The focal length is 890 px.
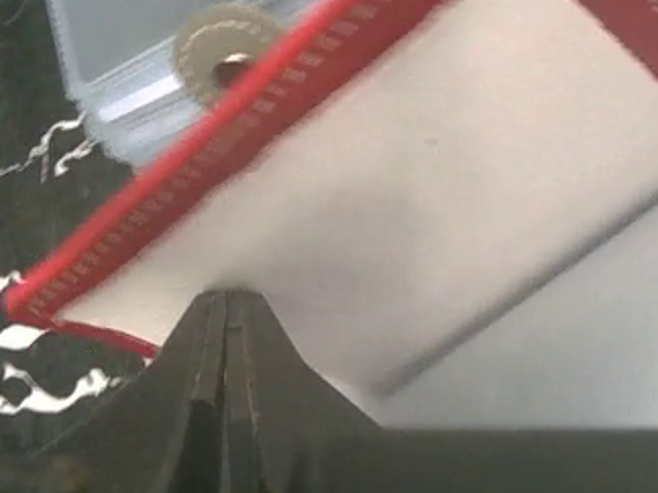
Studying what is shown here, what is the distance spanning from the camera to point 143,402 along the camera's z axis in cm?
9.4

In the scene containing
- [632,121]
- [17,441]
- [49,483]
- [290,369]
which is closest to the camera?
[49,483]

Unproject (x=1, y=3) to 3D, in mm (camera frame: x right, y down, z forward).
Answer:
(-84, -62, 216)

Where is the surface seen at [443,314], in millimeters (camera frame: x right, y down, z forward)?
(19, 12, 156)

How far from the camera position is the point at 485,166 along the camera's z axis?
0.426 ft

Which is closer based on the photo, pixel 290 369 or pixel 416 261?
pixel 290 369

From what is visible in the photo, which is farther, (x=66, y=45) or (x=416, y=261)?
(x=66, y=45)

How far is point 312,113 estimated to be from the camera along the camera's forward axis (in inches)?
4.48

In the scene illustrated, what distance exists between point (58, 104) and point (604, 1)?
144 millimetres

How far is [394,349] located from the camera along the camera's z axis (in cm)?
16.1

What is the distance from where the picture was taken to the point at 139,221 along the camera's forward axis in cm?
12.3

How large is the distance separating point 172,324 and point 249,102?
4.9 cm

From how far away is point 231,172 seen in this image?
0.391 ft

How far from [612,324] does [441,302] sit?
28mm

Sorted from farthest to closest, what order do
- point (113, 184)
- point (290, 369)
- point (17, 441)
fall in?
point (17, 441)
point (113, 184)
point (290, 369)

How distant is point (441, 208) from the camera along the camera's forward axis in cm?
13.5

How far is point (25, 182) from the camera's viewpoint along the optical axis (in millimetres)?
220

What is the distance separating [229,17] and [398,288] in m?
0.052

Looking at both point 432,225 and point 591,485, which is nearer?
point 591,485

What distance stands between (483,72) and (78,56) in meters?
0.102

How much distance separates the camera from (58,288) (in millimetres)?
131

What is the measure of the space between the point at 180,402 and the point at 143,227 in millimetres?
39

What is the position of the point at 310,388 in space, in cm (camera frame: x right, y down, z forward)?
(-0.2, 1.6, 10.0)
